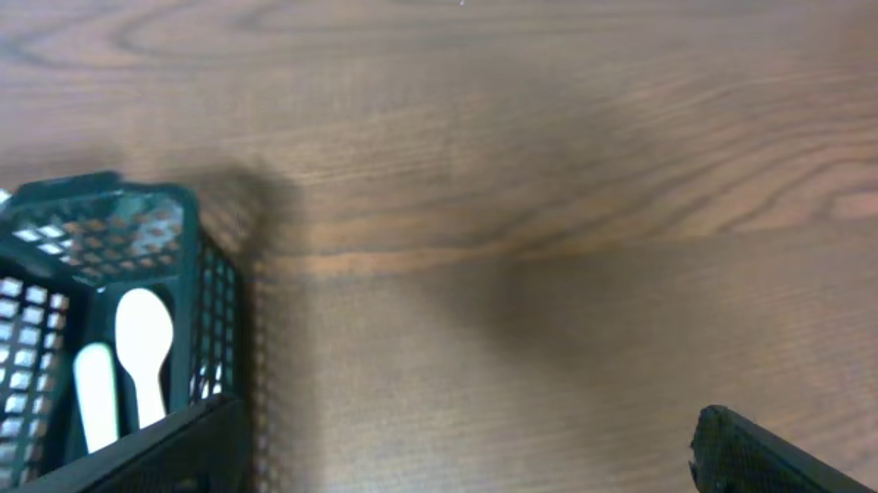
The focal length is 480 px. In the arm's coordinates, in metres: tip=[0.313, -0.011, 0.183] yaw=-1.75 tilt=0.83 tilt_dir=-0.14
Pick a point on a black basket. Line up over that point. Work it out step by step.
Black basket: at (103, 236)
Where the gripper would land: (483, 456)
Error right in the picture ~ -0.213 m
Error up in the picture ~ 0.113 m
Picture right, in the arm's axes = (cos(yaw), sin(yaw)) = (cos(-1.75), sin(-1.75)) = (-0.178, -0.984)
Picture up, in the arm's axes = (-sin(yaw), cos(yaw)) = (0.984, -0.178)
Move = error right * picture right + error up * picture up = -0.213 * (-0.178, -0.984) + 0.113 * (0.984, -0.178) = (0.149, 0.189) m
Target = tip + move = (0.313, -0.011) + (0.149, 0.189) = (0.462, 0.178) m
Distance to move = sqrt(0.149**2 + 0.189**2) = 0.241 m
Lined up before moving (within 0.02 m)? 0.241 >= 0.02, so no
